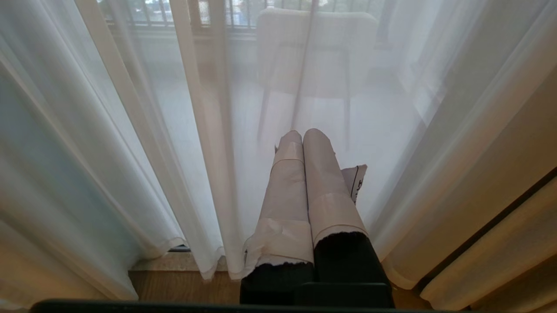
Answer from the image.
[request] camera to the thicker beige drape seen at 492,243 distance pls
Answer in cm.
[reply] Roughly 71.3 cm.
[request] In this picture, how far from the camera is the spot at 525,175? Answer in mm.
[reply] About 618 mm from the camera.
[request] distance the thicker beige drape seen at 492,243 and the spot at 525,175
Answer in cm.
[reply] Approximately 20.2 cm.
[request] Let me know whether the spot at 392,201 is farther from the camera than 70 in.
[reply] no
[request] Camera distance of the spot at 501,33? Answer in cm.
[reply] Somewhere near 48.8 cm.
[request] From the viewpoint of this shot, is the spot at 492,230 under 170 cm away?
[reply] yes
